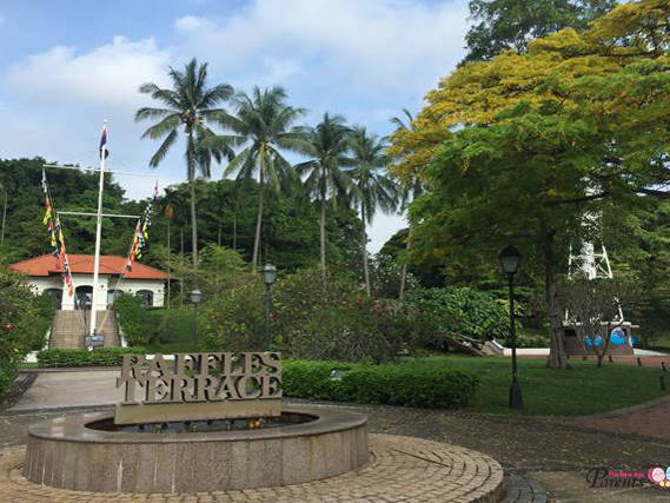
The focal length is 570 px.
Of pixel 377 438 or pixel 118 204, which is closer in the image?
pixel 377 438

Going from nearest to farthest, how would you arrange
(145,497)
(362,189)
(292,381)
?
(145,497), (292,381), (362,189)

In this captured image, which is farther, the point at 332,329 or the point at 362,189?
the point at 362,189

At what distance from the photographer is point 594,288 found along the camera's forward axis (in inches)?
889

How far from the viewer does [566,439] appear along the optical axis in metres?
9.19

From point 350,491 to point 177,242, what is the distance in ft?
165

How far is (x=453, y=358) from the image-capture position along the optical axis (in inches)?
1083

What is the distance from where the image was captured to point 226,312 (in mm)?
19891

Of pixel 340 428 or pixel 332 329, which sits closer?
pixel 340 428

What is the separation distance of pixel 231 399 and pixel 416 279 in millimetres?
37978

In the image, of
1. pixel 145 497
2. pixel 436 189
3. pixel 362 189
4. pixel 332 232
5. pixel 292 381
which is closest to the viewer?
pixel 145 497

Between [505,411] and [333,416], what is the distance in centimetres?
594

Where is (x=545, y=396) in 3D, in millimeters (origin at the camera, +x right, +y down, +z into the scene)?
(5250, 3611, 14245)

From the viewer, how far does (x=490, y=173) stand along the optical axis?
9.77 meters

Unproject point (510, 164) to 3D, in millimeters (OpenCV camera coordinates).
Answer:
(2856, -1420, 9297)

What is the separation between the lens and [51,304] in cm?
3467

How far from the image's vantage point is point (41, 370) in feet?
80.1

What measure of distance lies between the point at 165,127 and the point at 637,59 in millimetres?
31340

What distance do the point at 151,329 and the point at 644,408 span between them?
27.1 m

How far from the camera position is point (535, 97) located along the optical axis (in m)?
10.7

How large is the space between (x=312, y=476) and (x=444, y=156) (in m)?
5.34

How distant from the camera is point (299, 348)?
16494 millimetres

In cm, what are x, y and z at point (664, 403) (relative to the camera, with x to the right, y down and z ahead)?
(819, 377, 1427)
